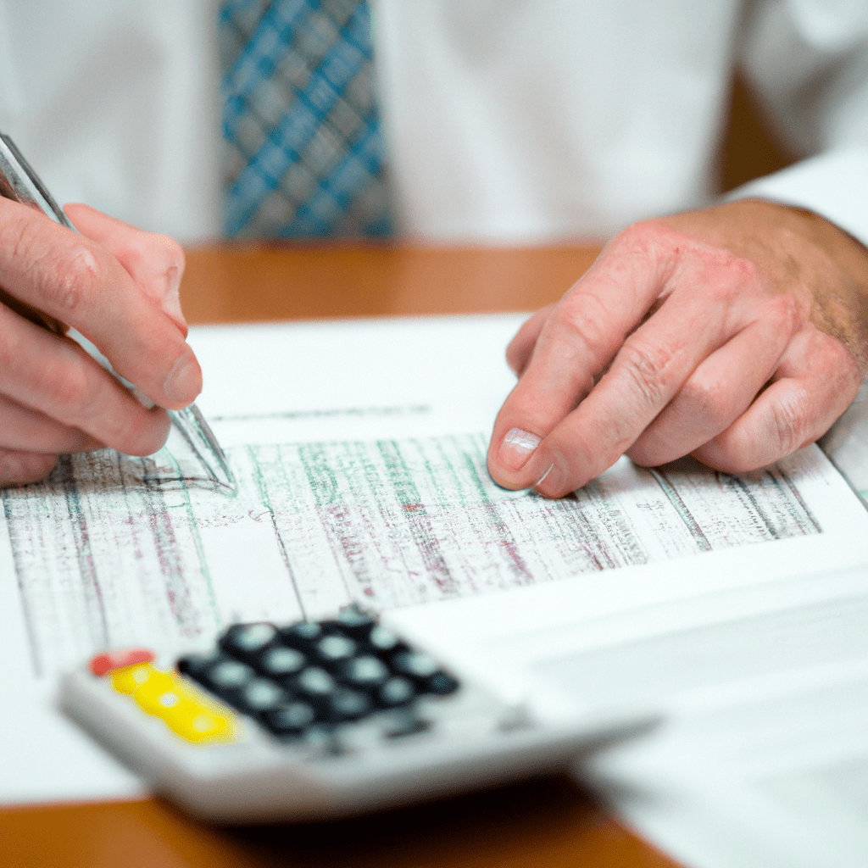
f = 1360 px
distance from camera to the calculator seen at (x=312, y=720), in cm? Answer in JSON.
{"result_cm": 34}
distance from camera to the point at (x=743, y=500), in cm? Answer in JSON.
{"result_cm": 49}
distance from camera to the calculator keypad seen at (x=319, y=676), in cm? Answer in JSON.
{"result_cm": 36}
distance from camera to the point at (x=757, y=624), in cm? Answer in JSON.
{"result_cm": 41}
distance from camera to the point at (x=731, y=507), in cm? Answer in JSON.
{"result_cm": 49}
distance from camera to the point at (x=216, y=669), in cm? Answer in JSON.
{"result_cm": 36}
